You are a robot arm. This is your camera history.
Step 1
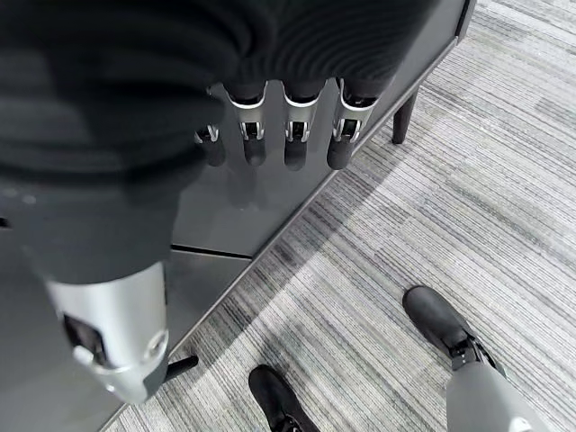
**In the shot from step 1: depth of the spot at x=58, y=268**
62 millimeters.

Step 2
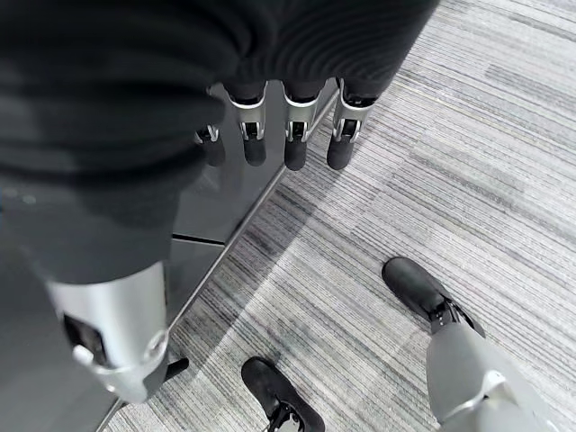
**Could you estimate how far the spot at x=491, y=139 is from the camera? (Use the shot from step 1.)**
549 millimeters.

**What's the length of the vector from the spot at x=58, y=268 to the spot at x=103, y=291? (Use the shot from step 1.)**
10 millimeters.

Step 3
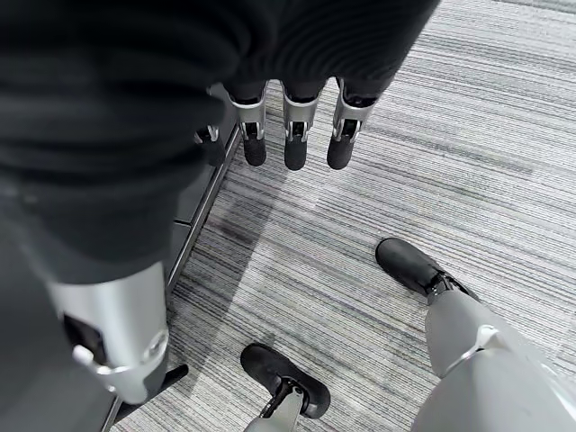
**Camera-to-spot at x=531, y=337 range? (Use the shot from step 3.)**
463 millimeters.

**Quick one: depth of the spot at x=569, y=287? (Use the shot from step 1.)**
467 millimeters.

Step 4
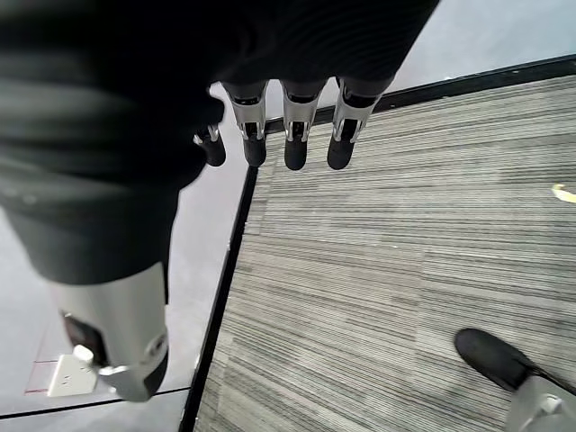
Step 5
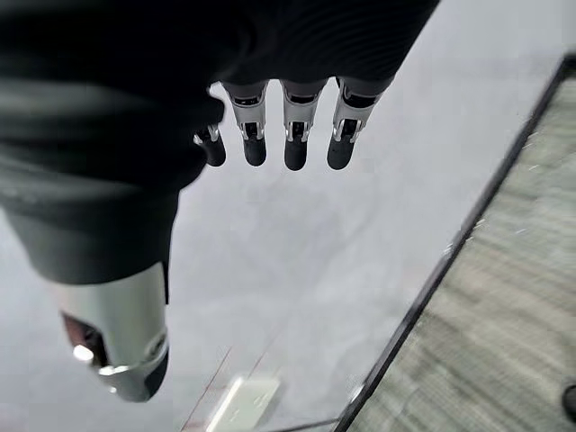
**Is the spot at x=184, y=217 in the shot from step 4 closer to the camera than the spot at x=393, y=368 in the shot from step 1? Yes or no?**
No.

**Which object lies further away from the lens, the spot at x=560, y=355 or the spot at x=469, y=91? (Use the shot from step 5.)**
The spot at x=560, y=355.

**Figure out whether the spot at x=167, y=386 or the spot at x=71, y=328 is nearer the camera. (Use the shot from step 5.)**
The spot at x=71, y=328.

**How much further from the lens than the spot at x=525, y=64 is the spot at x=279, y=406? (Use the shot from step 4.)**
200 millimeters.

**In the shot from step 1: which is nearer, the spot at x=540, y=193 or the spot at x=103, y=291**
The spot at x=103, y=291.

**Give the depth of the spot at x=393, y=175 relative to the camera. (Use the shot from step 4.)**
713 millimeters.

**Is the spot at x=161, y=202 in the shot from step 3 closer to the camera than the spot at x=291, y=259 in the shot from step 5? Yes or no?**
Yes.

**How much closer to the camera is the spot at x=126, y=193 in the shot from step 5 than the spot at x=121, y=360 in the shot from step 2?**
26 millimeters.

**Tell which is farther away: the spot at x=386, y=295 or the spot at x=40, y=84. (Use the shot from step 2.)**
The spot at x=386, y=295.

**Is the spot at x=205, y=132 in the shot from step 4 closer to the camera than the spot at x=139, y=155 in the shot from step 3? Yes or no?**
No.

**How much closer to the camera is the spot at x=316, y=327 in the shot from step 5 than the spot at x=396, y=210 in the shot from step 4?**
242 millimeters.

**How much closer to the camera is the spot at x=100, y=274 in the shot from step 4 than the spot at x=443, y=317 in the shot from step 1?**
419 millimeters.

